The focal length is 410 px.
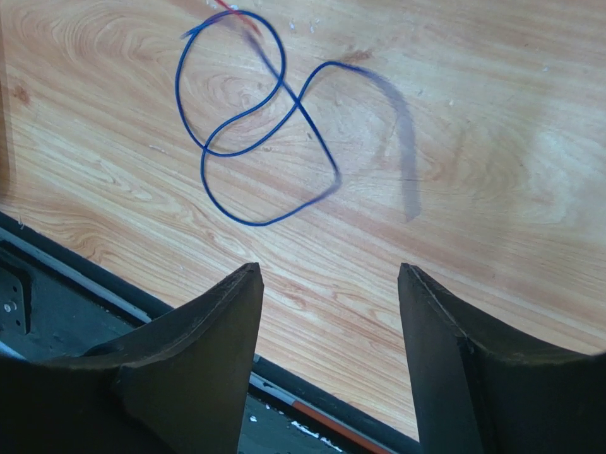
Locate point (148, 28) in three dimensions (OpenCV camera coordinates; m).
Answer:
(-0.091, -0.118, 0.245)

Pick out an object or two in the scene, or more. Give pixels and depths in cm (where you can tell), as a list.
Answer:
- blue cable (249, 123)
- wooden table (576, 189): 16.9 cm

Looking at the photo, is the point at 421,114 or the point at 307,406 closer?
the point at 421,114

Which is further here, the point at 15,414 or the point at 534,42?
the point at 534,42

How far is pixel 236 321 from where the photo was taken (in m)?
0.110

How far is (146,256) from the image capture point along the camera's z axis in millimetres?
310

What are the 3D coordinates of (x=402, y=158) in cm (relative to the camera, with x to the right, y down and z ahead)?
(5.0, -3.4, 20.0)

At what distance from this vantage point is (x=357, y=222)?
0.223 m

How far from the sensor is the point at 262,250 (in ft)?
0.848

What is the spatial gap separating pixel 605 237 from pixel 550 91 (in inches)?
2.72

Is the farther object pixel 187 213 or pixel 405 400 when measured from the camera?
pixel 187 213

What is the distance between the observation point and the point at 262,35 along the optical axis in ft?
0.702

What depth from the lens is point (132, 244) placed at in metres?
0.313

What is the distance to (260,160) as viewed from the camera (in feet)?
0.783

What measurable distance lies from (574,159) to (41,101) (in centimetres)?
34.4

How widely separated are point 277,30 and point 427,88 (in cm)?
8.3

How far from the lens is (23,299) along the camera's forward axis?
38.7 centimetres

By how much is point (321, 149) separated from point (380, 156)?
0.033 metres
